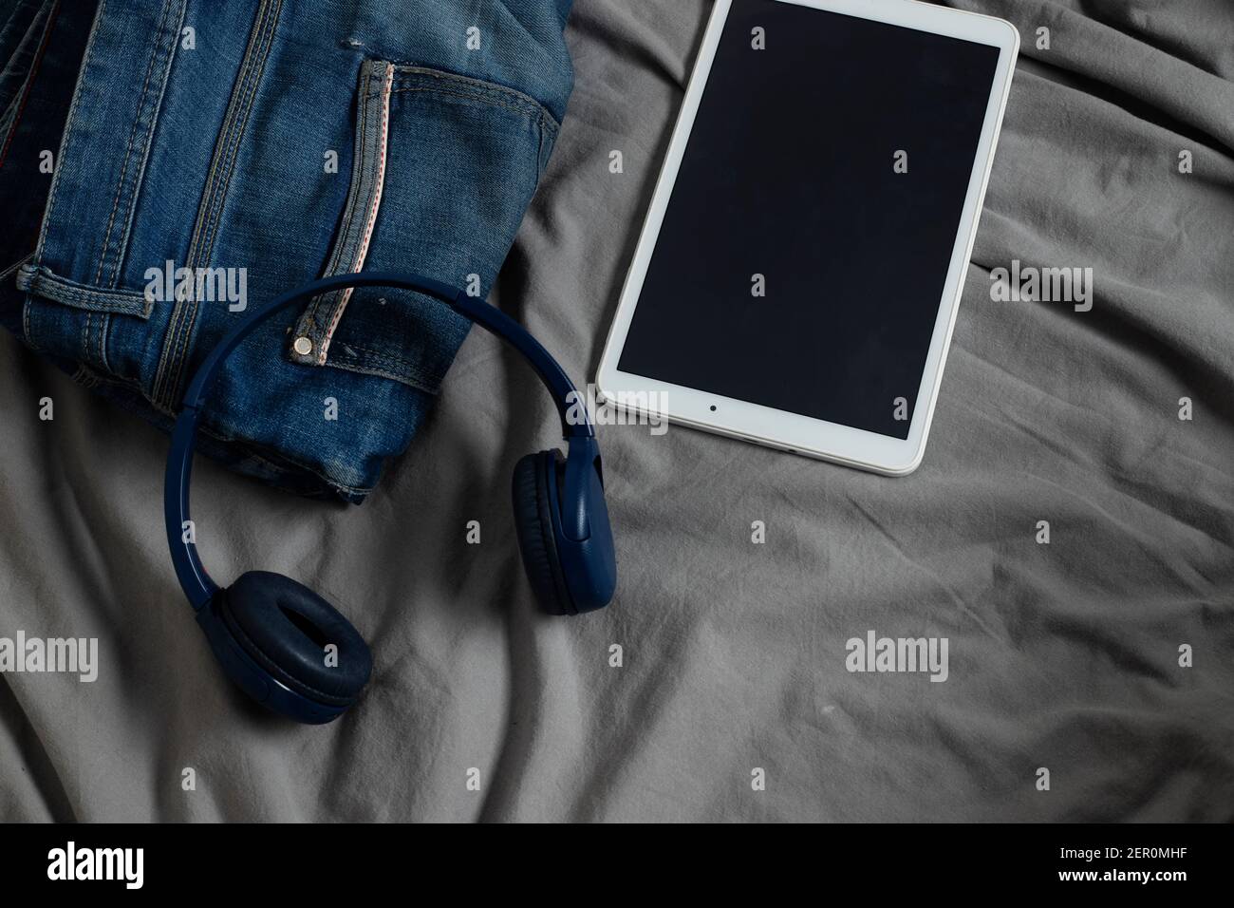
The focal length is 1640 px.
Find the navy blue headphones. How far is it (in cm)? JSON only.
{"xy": [304, 620], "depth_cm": 69.3}
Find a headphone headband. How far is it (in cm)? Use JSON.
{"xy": [300, 294], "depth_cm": 68.5}
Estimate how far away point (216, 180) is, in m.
0.73
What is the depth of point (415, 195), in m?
0.74
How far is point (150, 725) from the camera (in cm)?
72.5
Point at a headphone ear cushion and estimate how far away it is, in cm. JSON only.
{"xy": [539, 530], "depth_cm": 67.5}
